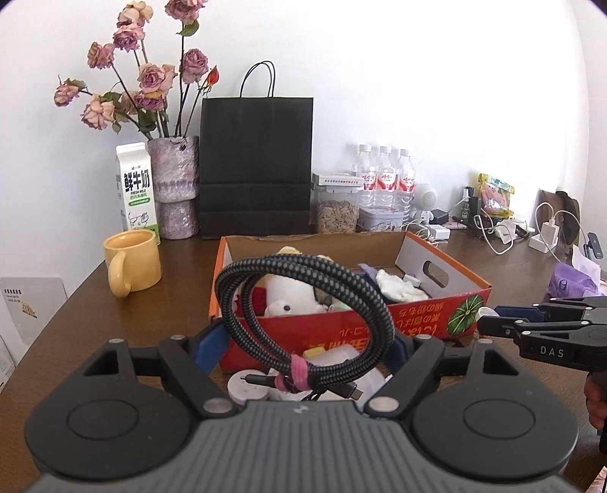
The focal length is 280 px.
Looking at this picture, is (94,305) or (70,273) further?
(70,273)

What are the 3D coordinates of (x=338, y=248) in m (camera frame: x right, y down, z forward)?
(0.064, -0.009, 0.483)

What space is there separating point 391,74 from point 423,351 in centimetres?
82.4

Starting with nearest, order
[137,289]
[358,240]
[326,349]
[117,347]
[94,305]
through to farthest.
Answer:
1. [117,347]
2. [326,349]
3. [94,305]
4. [137,289]
5. [358,240]

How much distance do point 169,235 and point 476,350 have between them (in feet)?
2.19

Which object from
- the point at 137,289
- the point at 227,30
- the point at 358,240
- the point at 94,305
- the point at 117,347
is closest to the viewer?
the point at 117,347

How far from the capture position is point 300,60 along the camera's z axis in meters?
0.62

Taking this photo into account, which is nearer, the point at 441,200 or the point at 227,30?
the point at 227,30

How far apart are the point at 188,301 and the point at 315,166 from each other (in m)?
0.51

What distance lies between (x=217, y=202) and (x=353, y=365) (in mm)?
573

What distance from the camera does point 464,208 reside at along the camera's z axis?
82.6 centimetres

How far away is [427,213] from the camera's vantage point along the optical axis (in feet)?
2.59

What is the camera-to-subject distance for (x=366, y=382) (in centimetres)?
20.9

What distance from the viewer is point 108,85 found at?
53.2cm

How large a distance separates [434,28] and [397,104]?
34.0cm

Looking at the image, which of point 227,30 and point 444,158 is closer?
point 227,30

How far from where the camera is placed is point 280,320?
242 mm

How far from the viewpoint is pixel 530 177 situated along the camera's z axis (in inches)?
34.52

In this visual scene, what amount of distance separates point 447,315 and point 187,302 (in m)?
0.35

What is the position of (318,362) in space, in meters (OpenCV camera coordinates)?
(0.014, 0.094, 0.232)

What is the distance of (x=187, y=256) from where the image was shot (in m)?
0.54

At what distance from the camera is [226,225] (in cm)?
63.8

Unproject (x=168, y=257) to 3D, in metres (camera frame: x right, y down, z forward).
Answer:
(-0.268, 0.009, 0.528)
